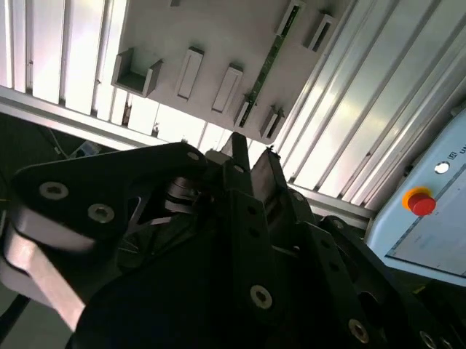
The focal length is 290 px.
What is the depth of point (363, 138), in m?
0.377
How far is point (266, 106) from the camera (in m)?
0.348
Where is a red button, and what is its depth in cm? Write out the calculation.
Pixel: (421, 203)
Opposite edges: (413, 195), (431, 213)
Span in the image = √((431 - 413)² + (213 - 195)²) = 25 px
Actual span ≈ 3.1 cm
Distance from the camera = focal length × actual span / span in the image = 290 × 3.1 / 25 = 36.0 cm
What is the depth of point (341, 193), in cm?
42.6
